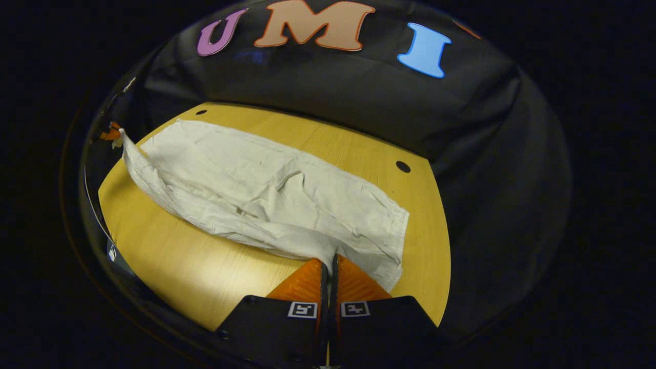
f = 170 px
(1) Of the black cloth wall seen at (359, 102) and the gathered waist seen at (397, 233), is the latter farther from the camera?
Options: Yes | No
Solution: No
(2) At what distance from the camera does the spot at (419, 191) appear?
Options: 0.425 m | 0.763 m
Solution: 0.425 m
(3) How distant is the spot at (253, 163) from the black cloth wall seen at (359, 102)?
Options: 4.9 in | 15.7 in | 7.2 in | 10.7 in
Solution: 15.7 in
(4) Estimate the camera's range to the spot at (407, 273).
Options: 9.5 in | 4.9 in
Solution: 9.5 in
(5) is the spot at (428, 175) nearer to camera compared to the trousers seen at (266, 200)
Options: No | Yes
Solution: No
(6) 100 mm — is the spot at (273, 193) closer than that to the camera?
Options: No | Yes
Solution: No
